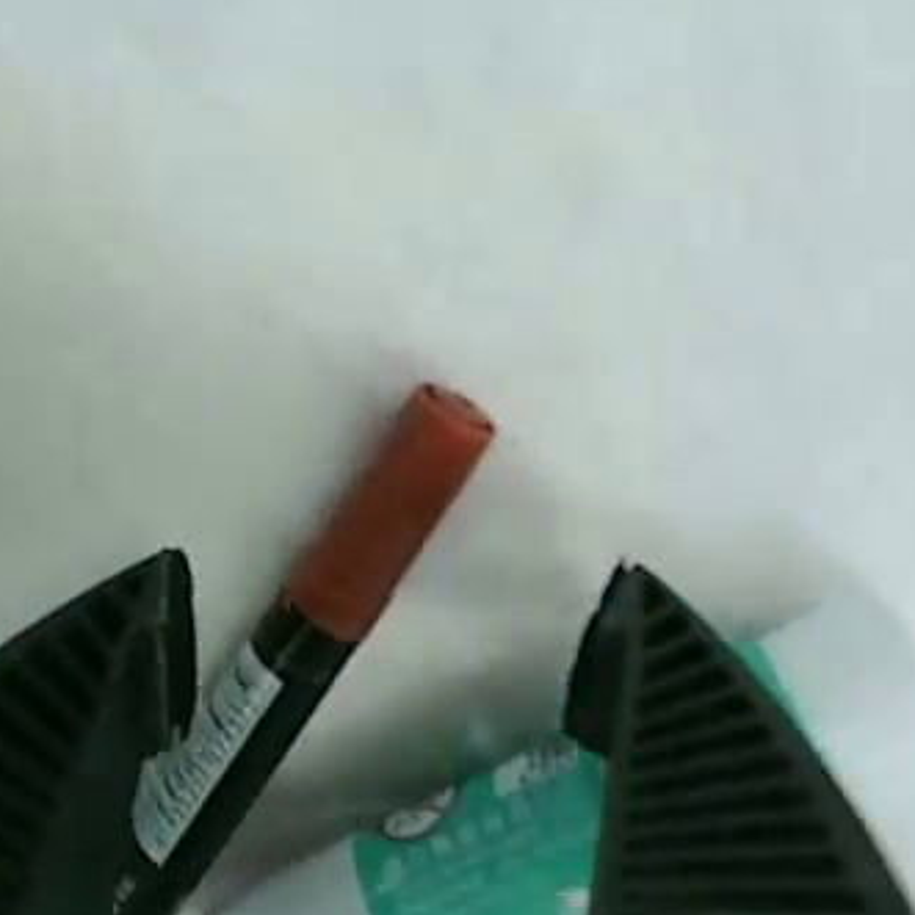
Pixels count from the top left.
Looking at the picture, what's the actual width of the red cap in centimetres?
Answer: 1.0 centimeters
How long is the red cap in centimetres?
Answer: 3.2 centimeters
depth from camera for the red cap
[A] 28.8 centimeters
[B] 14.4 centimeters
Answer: [B] 14.4 centimeters
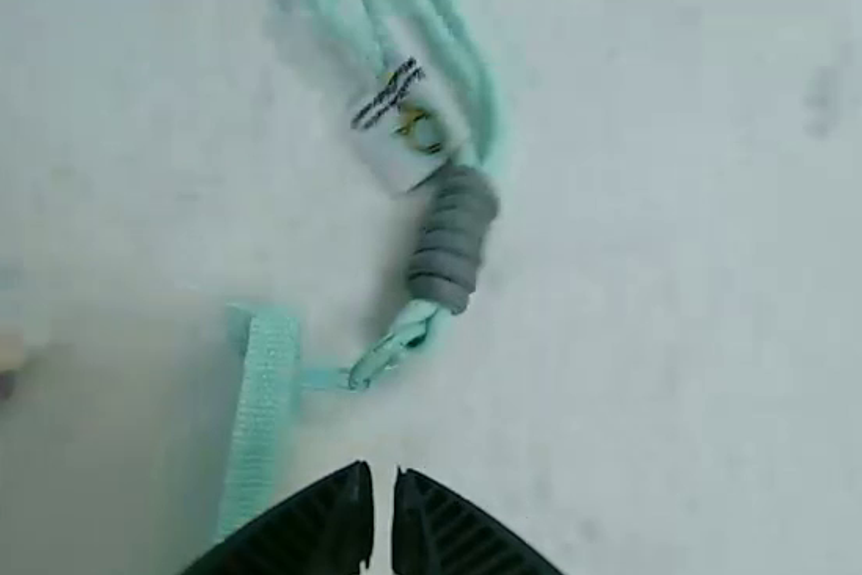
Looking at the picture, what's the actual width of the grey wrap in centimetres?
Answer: 1.8 centimeters
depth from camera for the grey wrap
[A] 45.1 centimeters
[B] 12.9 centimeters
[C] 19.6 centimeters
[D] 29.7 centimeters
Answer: [C] 19.6 centimeters
